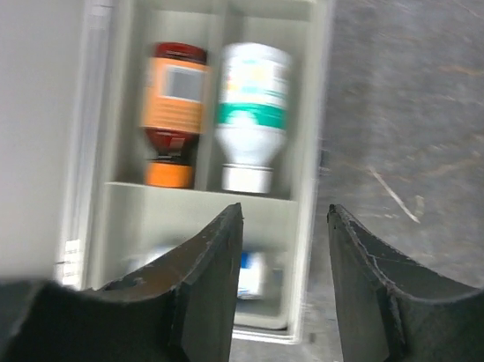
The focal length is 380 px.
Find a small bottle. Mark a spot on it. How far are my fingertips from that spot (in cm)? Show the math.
Where the fingertips would meet: pixel (285, 211), depth ~ 15.0 cm
Small bottle: pixel (250, 129), depth ~ 25.4 cm
Forward = object depth - fingertip depth = 25.4 - 15.0 = 10.4 cm
Right of the fingertips ~ -2.4 cm
Down from the fingertips ~ -4.3 cm
Total distance = sqrt(forward**2 + right**2 + down**2) = sqrt(10.4**2 + (-2.4)**2 + (-4.3)**2) = 11.5 cm
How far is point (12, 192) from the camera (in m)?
0.29
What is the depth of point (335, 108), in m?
0.37
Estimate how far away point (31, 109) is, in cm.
29.8
